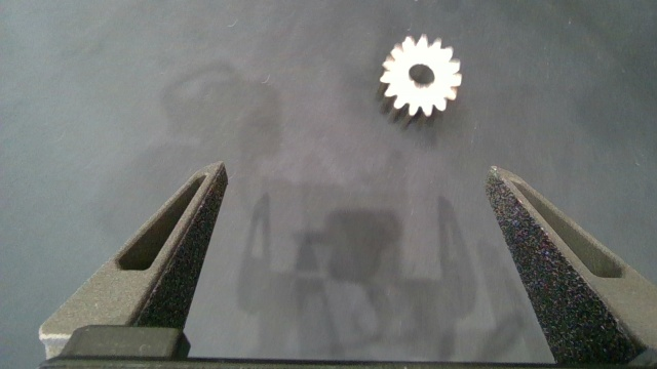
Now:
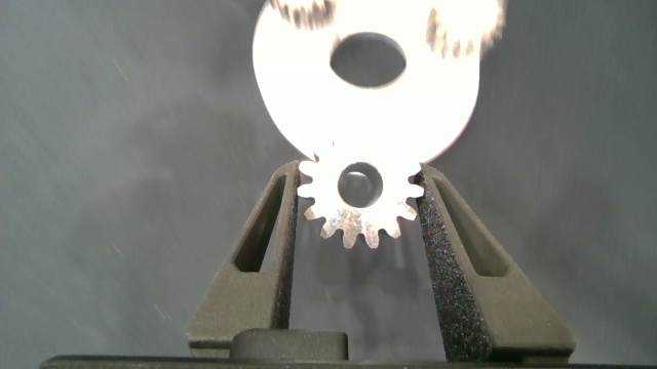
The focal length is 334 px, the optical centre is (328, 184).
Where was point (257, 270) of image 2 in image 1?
on the gripper
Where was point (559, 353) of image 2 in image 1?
on the gripper
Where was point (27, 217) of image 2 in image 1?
out of view
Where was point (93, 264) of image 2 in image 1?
[204, 29]
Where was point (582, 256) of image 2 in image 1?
out of view
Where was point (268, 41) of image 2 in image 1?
out of view
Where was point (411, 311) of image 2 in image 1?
[495, 109]
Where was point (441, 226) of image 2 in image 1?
on the gripper
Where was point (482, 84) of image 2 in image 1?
out of view
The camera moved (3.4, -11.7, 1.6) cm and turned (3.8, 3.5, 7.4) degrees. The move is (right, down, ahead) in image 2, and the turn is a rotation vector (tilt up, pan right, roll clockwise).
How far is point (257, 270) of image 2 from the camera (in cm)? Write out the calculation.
Match in image 1: it moves with the camera, so can't triangulate
Depth ≈ 8.7 cm
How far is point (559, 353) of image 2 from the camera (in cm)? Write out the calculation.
Match in image 1: it moves with the camera, so can't triangulate
Depth ≈ 6.3 cm
